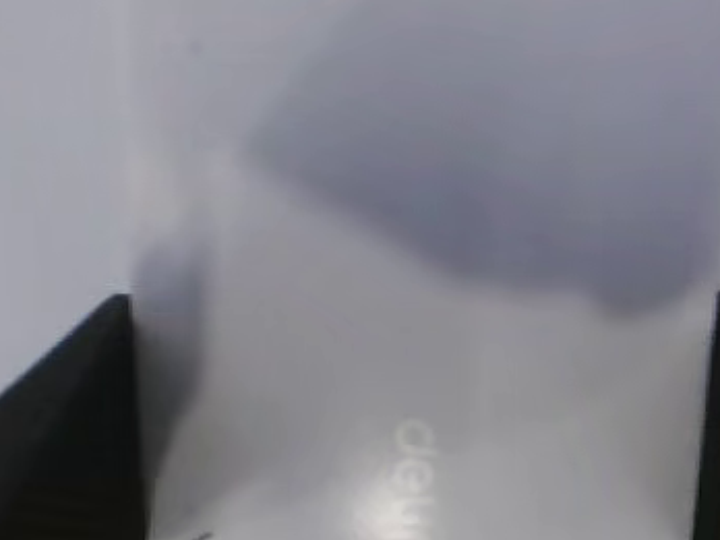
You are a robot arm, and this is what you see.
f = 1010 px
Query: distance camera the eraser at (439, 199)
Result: Maybe 10.2 cm.
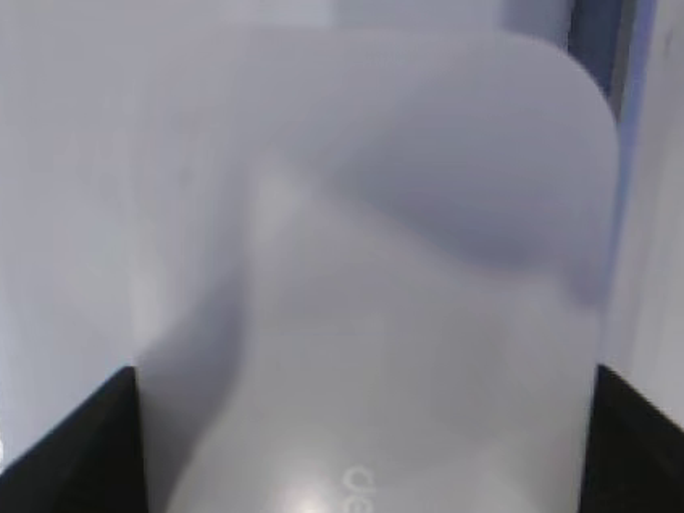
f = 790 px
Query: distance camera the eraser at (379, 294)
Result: Maybe 10.1 cm.
